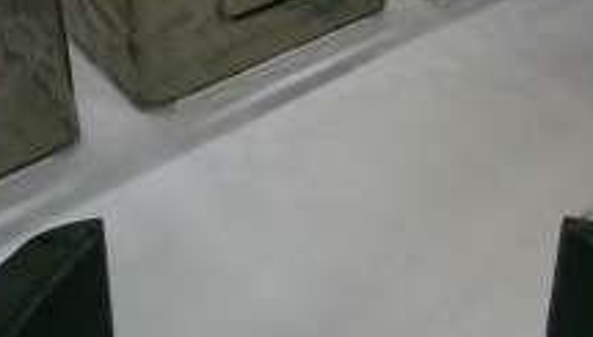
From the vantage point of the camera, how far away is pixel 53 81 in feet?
0.652

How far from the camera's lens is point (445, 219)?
0.228m

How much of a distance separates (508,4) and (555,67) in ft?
0.184

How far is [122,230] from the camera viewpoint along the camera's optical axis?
0.665 feet

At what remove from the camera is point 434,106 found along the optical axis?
0.274 m

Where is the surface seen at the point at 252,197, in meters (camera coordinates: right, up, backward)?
(-0.016, -0.011, -0.222)

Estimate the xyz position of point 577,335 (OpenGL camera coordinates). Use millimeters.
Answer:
(43, -26, -90)

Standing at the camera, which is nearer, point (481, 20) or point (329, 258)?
point (329, 258)

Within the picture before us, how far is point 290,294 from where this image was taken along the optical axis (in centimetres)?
19.6

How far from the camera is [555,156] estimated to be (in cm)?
26.3

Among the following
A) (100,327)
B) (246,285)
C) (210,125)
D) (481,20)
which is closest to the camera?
(100,327)

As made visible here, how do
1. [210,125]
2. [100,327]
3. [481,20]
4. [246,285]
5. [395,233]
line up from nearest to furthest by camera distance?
[100,327]
[246,285]
[395,233]
[210,125]
[481,20]

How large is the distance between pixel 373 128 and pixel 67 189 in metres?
0.126

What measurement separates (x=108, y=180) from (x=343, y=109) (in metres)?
0.105

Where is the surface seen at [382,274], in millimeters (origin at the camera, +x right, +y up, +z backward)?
(29, -37, -206)

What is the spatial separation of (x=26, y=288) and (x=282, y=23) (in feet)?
0.681

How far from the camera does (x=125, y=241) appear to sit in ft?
0.656

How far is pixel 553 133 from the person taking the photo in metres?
0.273

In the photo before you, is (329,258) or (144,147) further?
(144,147)

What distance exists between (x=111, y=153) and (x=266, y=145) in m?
0.060

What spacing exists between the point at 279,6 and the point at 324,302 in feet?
0.415

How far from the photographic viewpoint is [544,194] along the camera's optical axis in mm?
245
